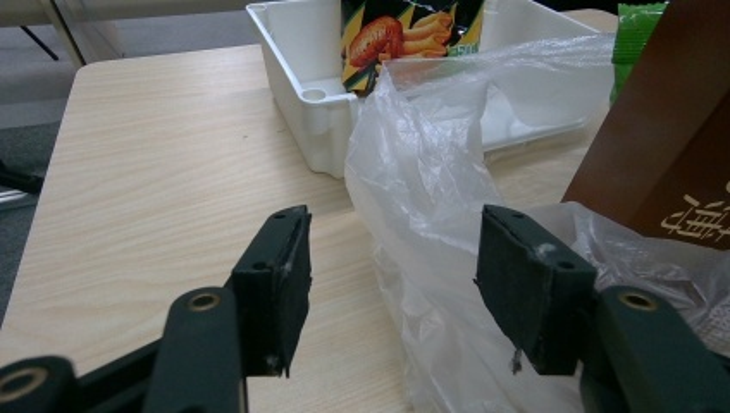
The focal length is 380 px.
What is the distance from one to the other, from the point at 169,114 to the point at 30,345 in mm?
230

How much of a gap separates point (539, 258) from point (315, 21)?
1.224 feet

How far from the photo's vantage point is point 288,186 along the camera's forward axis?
0.295m

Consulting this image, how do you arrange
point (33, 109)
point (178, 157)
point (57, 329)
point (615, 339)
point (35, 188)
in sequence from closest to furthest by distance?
point (615, 339) → point (57, 329) → point (178, 157) → point (35, 188) → point (33, 109)

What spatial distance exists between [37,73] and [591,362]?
7.217 ft

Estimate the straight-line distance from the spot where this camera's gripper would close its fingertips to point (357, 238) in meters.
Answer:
0.150

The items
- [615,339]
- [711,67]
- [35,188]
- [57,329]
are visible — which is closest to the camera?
[615,339]

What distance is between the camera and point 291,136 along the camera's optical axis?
1.124ft

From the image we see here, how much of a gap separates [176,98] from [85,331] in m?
0.254

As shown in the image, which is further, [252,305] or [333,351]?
[333,351]

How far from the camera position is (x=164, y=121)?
0.349 meters

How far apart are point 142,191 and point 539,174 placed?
321 millimetres

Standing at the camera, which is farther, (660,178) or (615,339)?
(660,178)

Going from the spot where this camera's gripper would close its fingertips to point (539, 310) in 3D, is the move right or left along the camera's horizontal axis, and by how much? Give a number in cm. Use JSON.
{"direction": "right", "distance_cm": 2.4}

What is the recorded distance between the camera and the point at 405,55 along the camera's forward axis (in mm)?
348

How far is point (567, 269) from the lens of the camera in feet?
0.229

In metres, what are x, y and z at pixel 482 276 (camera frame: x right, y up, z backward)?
(0.031, -0.018, -0.098)

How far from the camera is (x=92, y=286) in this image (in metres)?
0.223

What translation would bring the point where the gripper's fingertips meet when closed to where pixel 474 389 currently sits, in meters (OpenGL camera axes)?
(0.043, -0.080, -0.064)

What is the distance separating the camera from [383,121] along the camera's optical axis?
0.181m

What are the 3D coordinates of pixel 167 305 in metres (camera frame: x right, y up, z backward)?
(-0.115, -0.058, -0.218)

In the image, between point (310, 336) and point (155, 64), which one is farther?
point (155, 64)

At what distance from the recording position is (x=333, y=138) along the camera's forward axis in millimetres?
261

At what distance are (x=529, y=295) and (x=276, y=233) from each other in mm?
56

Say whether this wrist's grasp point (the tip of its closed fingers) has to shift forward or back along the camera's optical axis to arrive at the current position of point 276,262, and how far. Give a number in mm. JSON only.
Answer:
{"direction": "back", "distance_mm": 40}

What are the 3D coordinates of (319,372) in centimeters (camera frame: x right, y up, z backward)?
(-2.4, -8.7, -19.6)

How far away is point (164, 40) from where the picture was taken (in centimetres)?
191.5
